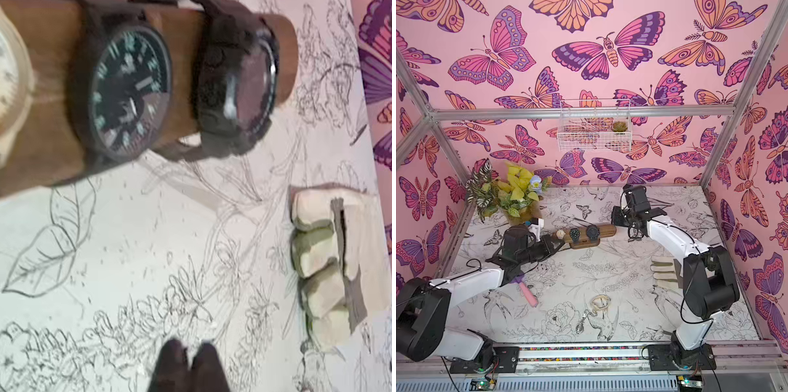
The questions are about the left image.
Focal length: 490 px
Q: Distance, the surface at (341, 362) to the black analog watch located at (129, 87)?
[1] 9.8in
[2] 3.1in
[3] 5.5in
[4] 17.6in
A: 4
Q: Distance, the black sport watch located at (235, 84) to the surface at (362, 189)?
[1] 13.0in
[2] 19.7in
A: 2
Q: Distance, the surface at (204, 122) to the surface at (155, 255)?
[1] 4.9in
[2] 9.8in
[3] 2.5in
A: 1
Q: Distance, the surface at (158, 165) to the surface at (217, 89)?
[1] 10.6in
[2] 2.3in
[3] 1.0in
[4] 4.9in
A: 4
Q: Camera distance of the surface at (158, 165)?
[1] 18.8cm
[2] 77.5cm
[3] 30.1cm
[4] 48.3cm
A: 3
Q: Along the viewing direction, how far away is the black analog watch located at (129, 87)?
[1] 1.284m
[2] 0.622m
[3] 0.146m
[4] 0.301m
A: 3
